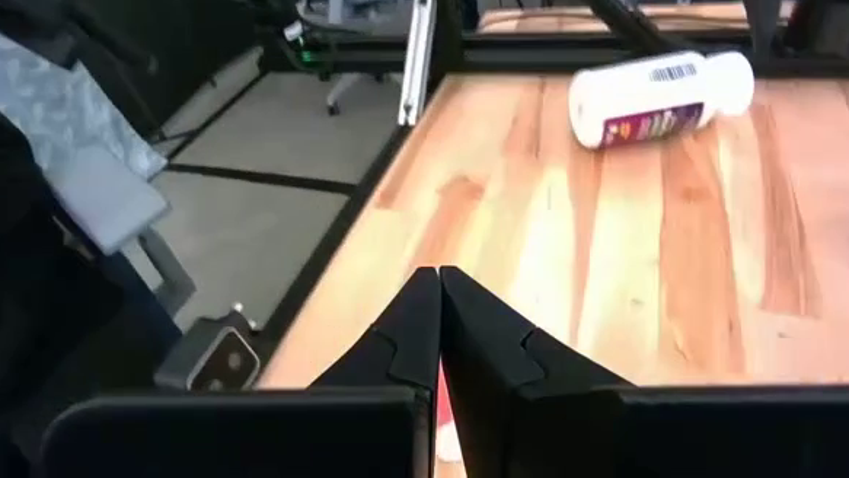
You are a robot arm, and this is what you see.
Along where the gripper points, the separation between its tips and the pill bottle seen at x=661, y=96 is 28.8 centimetres.
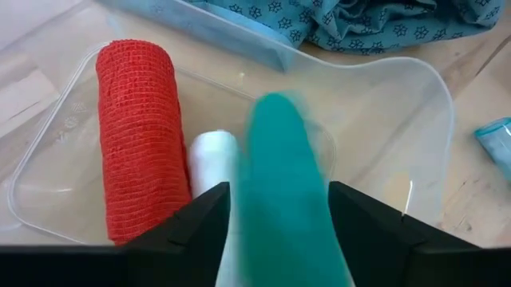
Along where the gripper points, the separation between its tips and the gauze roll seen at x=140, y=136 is 1.2 centimetres.
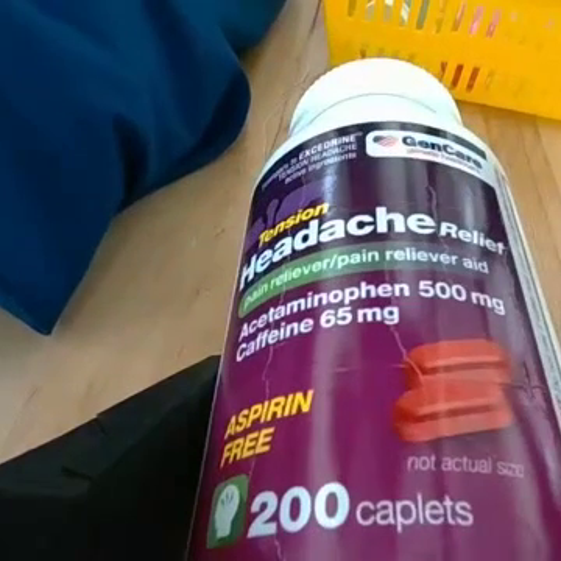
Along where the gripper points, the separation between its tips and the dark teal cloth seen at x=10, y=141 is 1.9 centimetres.
